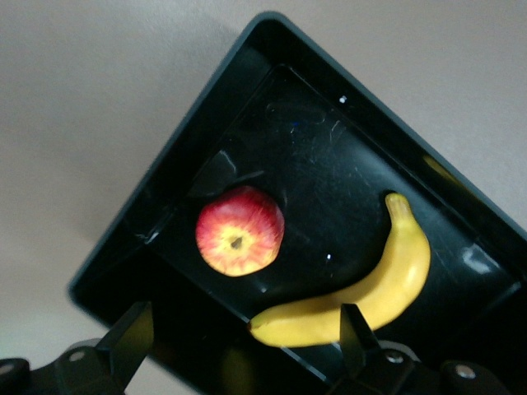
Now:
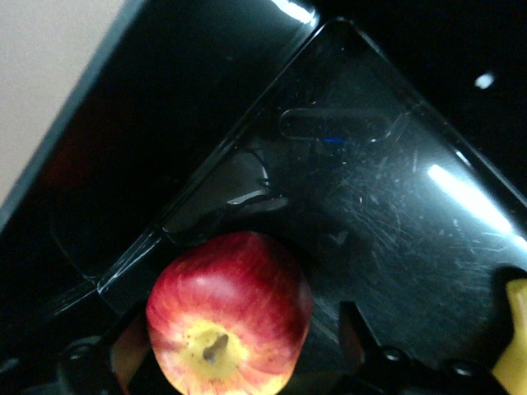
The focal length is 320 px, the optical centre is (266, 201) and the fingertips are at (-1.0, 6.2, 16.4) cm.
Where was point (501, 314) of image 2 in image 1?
[385, 216]
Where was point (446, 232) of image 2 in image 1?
[352, 175]
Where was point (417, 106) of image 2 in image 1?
[330, 108]
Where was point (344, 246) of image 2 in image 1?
[298, 190]
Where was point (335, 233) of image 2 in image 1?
[293, 183]
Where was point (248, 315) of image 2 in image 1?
[252, 219]
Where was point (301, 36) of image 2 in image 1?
[261, 75]
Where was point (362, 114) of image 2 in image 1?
[309, 109]
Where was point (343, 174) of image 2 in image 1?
[293, 149]
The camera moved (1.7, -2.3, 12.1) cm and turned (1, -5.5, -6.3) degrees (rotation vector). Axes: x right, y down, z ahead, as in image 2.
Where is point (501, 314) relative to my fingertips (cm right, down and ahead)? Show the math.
In image 1: (385, 216)
Lens distortion: small
With the camera's turn undone = (385, 216) rotated by (-1, 5.5, 6.3) degrees = (419, 238)
Parallax in x = 419 - 501 = -82 px
Pixels from centre = 419 - 266 = 153 px
Depth = (focal length * move right - pixels from centre * move ahead) / parallax = (320 * 1.7 - 153 * 12.1) / (-82) = (544 - 1851.3) / (-82) = -1307.3 / (-82) = 15.9 cm
Right of the camera ~ 11.8 cm
Down from the camera ~ 5.8 cm
Offset = (right, down, depth) - fingertips = (11.8, 5.8, 15.9) - (-1.0, 6.2, 16.4) = (12.8, -0.4, -0.5) cm
Would closing now pinch that exact spot? no
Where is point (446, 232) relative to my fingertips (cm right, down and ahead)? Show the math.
In image 1: (352, 175)
Lens distortion: small
With the camera's turn undone = (352, 175) rotated by (-1, 5.5, 6.3) degrees = (388, 191)
Parallax in x = 388 - 446 = -58 px
Pixels from centre = 388 - 266 = 122 px
Depth = (focal length * move right - pixels from centre * move ahead) / parallax = (320 * 1.7 - 122 * 12.1) / (-58) = (544 - 1476.2) / (-58) = -932.2 / (-58) = 16.1 cm
Right of the camera = (x - centre x) * depth / focal length = (446 - 266) * 16.1 / 320 = 9.1 cm
Down from the camera = (y - centre y) * depth / focal length = (232 - 201) * 16.1 / 320 = 1.6 cm
Offset = (right, down, depth) - fingertips = (9.1, 1.6, 16.1) - (-1.0, 6.2, 16.4) = (10.1, -4.6, -0.3) cm
Would closing now pinch that exact spot? no
